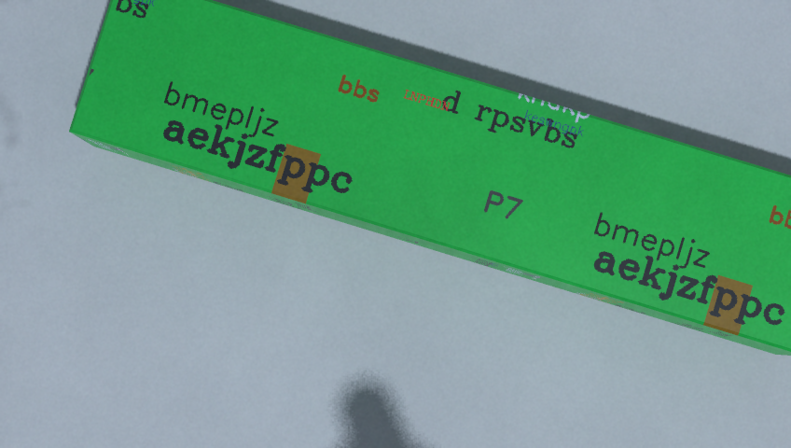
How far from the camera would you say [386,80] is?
1.491ft

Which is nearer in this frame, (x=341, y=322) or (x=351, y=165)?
(x=351, y=165)

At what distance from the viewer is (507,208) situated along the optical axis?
1.484 ft

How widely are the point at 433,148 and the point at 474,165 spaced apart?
1.2cm

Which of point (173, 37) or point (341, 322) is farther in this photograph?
point (341, 322)

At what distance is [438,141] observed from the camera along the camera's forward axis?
454mm

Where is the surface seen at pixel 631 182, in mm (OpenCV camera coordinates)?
(64, -11, 453)

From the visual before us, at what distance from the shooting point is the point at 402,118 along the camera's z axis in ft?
1.489

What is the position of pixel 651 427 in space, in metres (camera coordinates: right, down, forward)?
(0.075, 0.059, 0.488)

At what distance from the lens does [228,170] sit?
17.84 inches

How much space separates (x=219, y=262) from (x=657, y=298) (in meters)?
0.129

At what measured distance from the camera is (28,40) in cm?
49.5

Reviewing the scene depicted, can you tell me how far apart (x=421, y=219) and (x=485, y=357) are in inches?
2.28

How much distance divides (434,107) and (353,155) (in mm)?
26

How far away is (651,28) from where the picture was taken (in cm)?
49.5

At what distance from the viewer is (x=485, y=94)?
0.454m

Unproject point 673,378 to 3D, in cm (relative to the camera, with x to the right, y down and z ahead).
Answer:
(8.1, 4.5, 48.9)

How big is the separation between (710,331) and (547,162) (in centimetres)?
7.0

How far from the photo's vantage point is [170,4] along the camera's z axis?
45.6 cm

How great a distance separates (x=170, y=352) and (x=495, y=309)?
3.79 inches
